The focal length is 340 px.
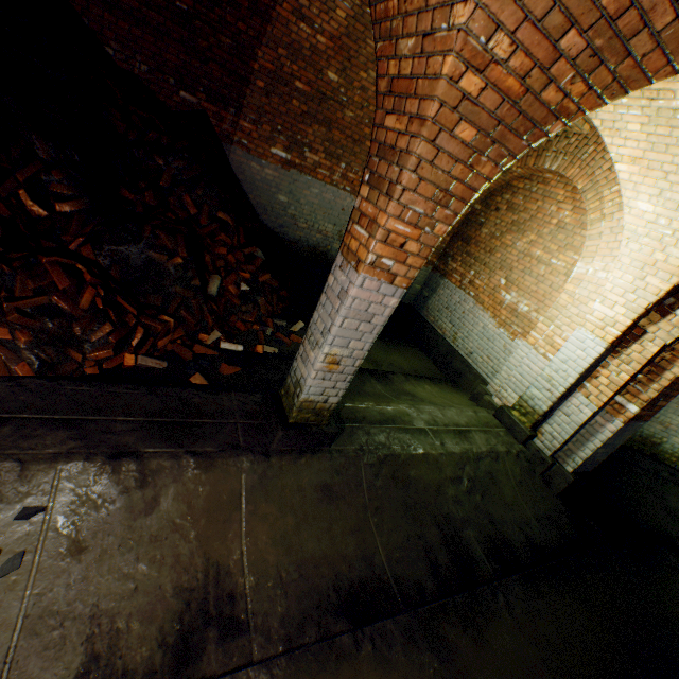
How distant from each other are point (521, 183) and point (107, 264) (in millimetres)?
7111

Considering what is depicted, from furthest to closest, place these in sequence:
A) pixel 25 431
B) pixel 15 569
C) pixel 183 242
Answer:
pixel 183 242, pixel 25 431, pixel 15 569

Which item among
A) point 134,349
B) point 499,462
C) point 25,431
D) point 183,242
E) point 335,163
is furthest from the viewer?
point 335,163

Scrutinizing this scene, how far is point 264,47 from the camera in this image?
512 centimetres

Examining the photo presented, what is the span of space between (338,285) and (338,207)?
204 inches

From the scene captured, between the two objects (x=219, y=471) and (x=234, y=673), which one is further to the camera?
(x=219, y=471)

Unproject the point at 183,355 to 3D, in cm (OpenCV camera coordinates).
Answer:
(-192, 20, 416)

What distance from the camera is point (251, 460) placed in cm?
297

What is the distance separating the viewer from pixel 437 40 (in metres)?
1.74

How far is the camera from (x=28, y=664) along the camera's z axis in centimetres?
176

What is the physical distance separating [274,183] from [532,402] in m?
5.99

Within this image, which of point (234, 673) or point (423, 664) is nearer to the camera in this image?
point (234, 673)

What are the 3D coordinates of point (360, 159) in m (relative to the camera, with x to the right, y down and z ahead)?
(0.42, -3.62, 6.83)

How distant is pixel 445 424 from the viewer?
4.78 metres

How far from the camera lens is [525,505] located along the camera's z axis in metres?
4.52

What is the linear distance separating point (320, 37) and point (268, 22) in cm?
76

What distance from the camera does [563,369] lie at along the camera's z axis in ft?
16.2

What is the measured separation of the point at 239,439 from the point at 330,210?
5645 millimetres

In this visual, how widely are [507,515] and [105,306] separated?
5217 mm

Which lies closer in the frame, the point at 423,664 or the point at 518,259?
the point at 423,664

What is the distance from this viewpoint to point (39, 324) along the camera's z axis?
2.98m

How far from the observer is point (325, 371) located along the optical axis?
2.97 metres

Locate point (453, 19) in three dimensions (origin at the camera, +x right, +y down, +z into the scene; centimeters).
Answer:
(54, -152, 162)
